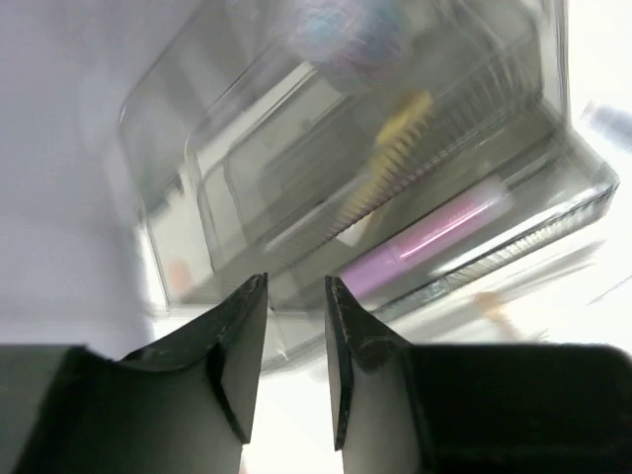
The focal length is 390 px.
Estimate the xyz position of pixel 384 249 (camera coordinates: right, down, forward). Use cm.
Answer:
(4.9, 0.6, 25.1)

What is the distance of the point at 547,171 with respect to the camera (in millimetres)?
271

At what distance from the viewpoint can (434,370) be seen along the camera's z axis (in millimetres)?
33

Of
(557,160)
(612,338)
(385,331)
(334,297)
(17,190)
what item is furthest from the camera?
(17,190)

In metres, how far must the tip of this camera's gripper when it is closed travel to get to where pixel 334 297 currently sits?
0.037

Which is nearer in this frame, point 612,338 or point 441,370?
point 441,370

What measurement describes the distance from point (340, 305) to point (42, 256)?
53.8cm

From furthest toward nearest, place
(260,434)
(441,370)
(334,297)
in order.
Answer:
(260,434)
(334,297)
(441,370)

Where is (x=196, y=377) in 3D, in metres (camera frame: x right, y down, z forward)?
(-0.019, 0.023, 0.064)

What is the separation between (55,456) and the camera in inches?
1.38

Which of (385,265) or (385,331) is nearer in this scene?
(385,331)

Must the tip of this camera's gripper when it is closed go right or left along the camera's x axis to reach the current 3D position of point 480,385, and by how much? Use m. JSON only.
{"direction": "right", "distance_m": 0.020}

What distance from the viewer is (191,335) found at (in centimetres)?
8.7

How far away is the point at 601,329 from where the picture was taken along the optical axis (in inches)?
9.34

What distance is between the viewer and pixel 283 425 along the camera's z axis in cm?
36.6

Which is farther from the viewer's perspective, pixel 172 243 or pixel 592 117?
pixel 172 243

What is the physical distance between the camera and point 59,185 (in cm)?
48.9

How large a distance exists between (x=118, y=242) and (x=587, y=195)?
1.969 ft

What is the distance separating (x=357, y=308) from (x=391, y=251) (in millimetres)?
147

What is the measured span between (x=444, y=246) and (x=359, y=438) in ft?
0.620

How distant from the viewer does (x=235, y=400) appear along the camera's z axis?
0.095m

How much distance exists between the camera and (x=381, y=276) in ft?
0.811

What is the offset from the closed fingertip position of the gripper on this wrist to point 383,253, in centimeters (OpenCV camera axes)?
(5.4, -0.9, 10.1)

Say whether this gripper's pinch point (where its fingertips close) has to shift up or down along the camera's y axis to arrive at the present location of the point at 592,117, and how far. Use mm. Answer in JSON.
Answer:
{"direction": "up", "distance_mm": 101}

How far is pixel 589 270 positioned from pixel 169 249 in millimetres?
447

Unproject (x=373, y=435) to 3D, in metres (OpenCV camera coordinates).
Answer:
(0.009, 0.028, 0.055)

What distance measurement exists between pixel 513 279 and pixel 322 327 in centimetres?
16.6
